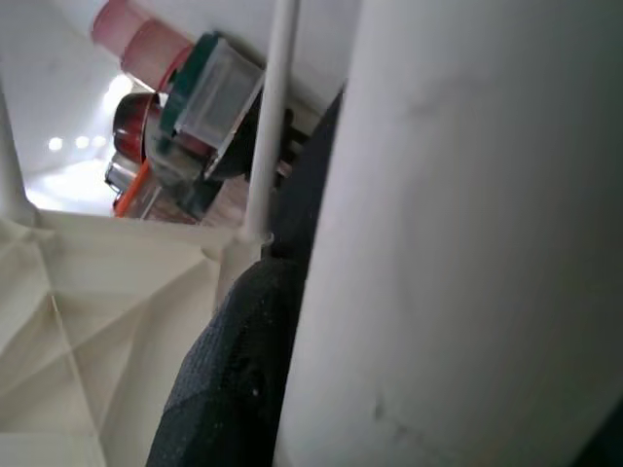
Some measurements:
Less than 100 mm between the lens and the spot at pixel [407, 336]? Reply YES or NO. YES
camera to the spot at pixel [385, 54] distance pls
Answer in a sentence. The range from the camera to the spot at pixel [385, 54] is 63 mm.
From the camera, how far is the spot at pixel [507, 66]? Answer in a sentence. From the look of it, the spot at pixel [507, 66] is 53 mm from the camera.
Judge whether the spot at pixel [338, 310] lies more than 50 mm away from the camera. Reply YES or NO. YES
So how far is the spot at pixel [531, 55] from the spot at pixel [507, 66]? Answer in a sentence. Measured in 3D, the distance from the spot at pixel [531, 55] to the spot at pixel [507, 66] is 3 mm.
What distance separates the spot at pixel [407, 336] from the spot at pixel [338, 310]? Answer in a sentence. The segment joining the spot at pixel [407, 336] and the spot at pixel [338, 310] has a length of 13 mm.
At what distance from the camera does the spot at pixel [396, 112] appear? Answer in a sentence. The spot at pixel [396, 112] lies at roughly 62 mm from the camera.
